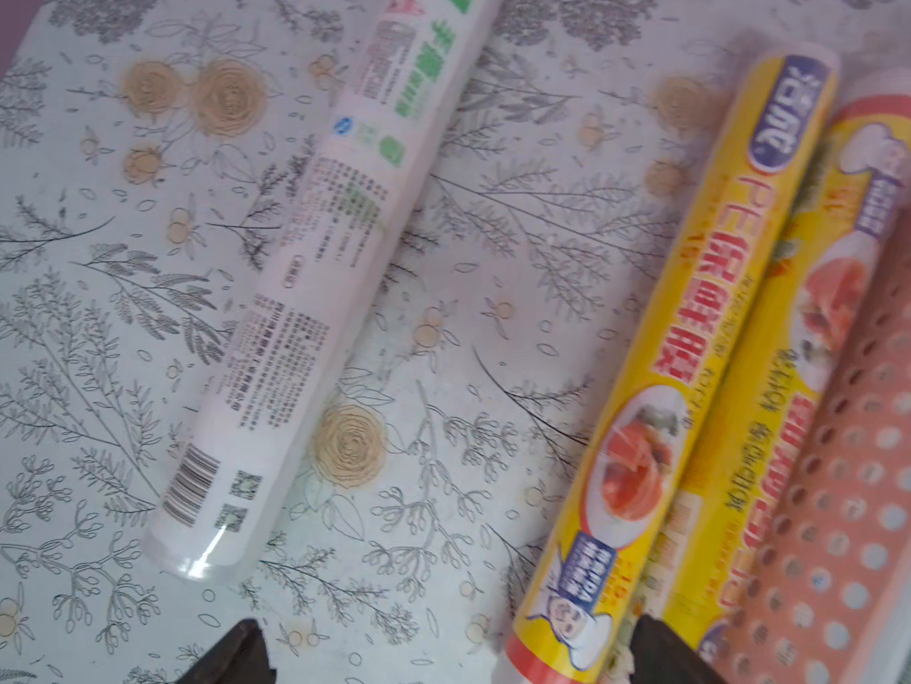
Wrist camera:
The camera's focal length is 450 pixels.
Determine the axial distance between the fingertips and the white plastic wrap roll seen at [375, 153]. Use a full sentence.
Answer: The approach-axis offset between the TCP and the white plastic wrap roll seen at [375, 153] is 14.1 cm.
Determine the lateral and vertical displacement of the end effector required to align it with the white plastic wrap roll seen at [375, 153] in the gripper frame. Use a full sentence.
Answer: To aim the arm at the white plastic wrap roll seen at [375, 153], jog it 3.3 cm left and 8.2 cm up.
